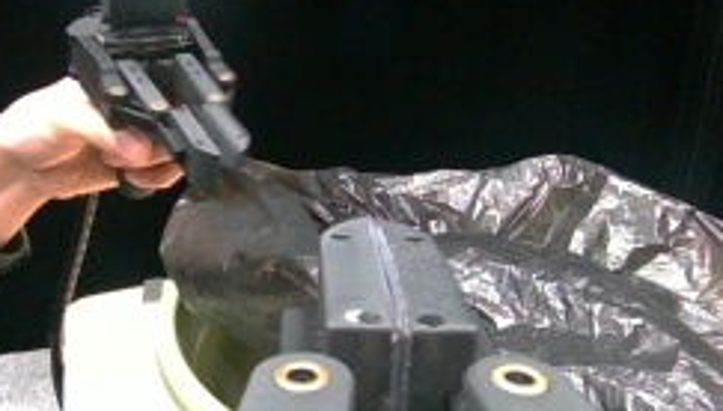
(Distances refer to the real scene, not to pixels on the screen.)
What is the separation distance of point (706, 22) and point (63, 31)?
1355 mm

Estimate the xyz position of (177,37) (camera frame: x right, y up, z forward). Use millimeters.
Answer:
(-101, 92, 347)

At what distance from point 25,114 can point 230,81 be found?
0.129m

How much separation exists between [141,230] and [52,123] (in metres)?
1.044

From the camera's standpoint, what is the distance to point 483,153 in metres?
1.531

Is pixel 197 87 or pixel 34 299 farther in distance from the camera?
pixel 34 299

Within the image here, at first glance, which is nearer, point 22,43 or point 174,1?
point 174,1

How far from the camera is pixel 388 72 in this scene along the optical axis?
1.370 metres

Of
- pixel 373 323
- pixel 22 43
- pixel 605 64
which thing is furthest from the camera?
pixel 605 64

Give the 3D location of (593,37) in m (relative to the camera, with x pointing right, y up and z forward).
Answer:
(0.513, 0.375, 1.505)

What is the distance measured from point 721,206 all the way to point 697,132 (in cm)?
21.2

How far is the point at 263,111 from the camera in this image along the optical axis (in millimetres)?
1311

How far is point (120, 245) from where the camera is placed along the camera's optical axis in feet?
4.396

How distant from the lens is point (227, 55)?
1243mm

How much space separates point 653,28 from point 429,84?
1.815 ft

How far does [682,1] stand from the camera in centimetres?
154.1

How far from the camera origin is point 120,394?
0.500m

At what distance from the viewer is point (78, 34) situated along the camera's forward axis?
1.059ft

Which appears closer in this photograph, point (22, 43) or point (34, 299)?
point (22, 43)

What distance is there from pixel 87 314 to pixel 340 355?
594 millimetres

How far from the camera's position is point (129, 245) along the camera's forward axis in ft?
4.418

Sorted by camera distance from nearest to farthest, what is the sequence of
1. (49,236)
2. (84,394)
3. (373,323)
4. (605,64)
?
(373,323)
(84,394)
(49,236)
(605,64)

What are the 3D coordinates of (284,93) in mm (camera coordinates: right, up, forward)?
(-160, 226, 1312)
